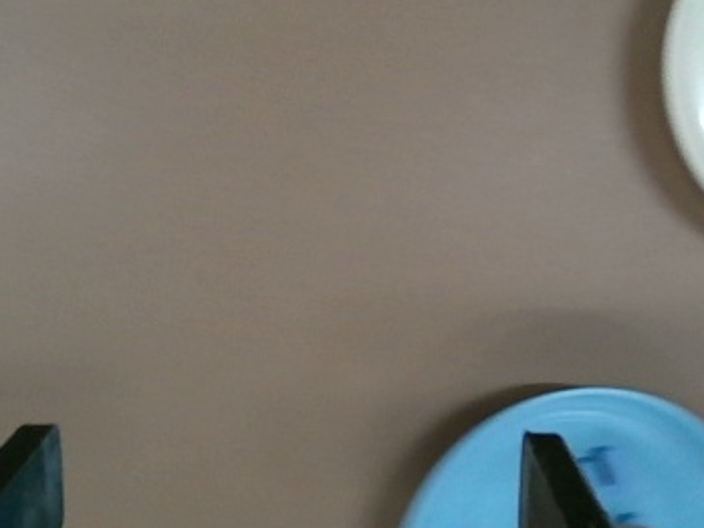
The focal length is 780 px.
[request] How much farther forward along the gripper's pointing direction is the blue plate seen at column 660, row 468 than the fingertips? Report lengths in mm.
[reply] 237
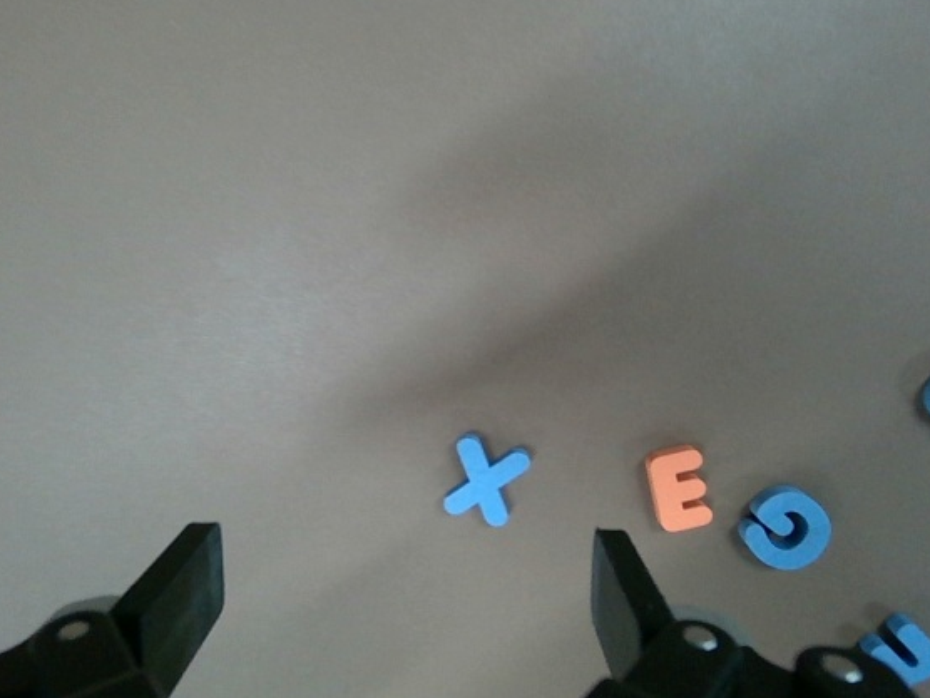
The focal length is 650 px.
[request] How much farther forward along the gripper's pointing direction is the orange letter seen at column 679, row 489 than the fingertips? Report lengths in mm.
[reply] 90
